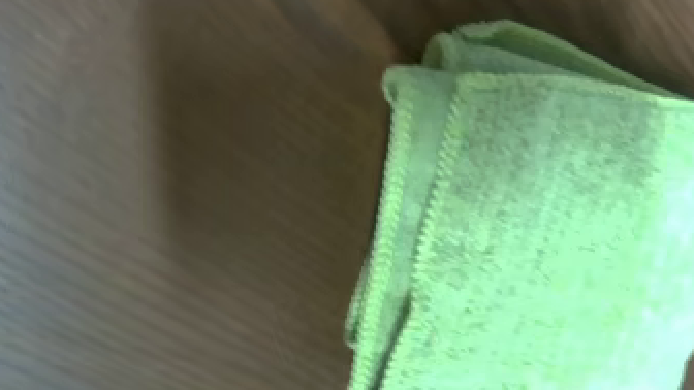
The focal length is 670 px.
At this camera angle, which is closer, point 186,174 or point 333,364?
point 186,174

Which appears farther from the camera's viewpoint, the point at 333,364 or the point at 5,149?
the point at 333,364

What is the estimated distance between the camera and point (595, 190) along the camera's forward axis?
20.6 centimetres

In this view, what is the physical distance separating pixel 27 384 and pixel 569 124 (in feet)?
0.560

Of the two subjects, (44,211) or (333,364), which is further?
(333,364)

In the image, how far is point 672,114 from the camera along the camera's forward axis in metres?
0.207

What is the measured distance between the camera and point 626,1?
0.243 m

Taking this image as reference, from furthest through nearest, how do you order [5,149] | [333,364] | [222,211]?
1. [333,364]
2. [222,211]
3. [5,149]

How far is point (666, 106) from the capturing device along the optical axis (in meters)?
0.206

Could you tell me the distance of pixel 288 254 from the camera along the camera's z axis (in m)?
0.213

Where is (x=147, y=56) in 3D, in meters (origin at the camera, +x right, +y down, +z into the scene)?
(-0.053, -0.037, 0.188)

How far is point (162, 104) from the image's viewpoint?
19.2cm

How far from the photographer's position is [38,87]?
180 millimetres

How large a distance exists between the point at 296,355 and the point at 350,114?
0.080 m

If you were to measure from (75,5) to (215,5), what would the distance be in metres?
0.036

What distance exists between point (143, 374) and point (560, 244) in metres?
0.133

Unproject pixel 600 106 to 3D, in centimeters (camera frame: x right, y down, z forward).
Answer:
(7.6, -2.7, 19.6)

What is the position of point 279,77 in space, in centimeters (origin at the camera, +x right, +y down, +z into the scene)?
(-1.9, -3.5, 20.2)

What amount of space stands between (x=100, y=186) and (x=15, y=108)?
28mm

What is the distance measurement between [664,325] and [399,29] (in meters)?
0.142

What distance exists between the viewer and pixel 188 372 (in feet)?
0.684

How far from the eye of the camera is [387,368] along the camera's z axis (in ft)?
0.655

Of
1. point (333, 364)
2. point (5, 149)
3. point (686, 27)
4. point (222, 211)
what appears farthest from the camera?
point (686, 27)
